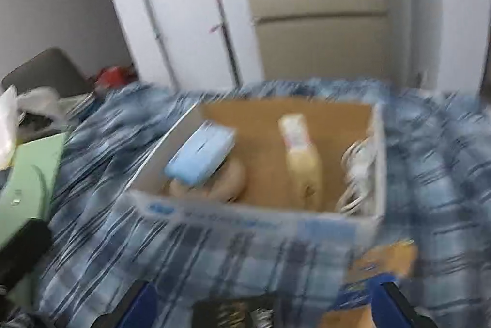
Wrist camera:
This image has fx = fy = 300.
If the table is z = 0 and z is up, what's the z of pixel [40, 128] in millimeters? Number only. 53
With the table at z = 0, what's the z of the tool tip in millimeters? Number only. 94
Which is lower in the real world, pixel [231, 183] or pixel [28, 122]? pixel [231, 183]
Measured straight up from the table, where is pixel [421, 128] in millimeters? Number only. 16
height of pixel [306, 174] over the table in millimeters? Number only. 49
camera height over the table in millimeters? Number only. 212
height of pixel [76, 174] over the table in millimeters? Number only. 18
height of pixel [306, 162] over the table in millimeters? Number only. 55
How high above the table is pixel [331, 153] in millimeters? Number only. 0
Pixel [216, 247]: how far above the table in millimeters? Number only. 0
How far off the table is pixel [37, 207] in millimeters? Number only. 140
